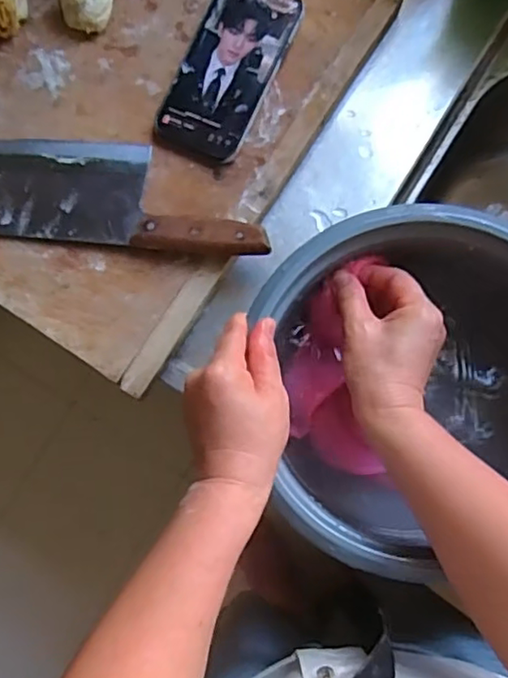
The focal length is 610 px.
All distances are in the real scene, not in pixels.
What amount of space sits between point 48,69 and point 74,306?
227mm

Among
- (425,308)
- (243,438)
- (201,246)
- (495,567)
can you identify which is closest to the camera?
(495,567)

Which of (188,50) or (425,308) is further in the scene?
(188,50)

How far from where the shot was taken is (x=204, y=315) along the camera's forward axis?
0.563 meters

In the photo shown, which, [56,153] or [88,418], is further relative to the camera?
[88,418]

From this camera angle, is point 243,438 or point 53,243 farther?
point 53,243

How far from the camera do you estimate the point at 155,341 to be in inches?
20.86

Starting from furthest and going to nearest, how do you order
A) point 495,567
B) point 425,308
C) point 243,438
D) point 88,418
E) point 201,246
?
point 88,418
point 201,246
point 425,308
point 243,438
point 495,567

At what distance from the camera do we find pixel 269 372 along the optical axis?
41.4 cm

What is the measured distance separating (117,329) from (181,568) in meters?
0.255

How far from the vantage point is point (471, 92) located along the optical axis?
609 millimetres

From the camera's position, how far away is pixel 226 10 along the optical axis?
22.25 inches

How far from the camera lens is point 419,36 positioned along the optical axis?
0.604 meters

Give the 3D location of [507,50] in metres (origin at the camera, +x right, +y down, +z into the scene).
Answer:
(0.240, -0.274, 0.623)

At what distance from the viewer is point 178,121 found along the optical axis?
1.807 feet

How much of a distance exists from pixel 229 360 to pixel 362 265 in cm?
14.0

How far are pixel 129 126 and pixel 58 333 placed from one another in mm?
202

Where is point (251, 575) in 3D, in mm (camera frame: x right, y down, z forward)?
(-7, 481, 1218)

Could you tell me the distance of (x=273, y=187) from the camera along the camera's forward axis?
0.555 metres

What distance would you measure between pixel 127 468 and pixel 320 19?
3.048 ft

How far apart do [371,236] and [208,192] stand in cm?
16.8

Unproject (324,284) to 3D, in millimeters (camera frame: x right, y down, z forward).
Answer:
(53, -41, 485)

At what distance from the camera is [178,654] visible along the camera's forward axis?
0.313m
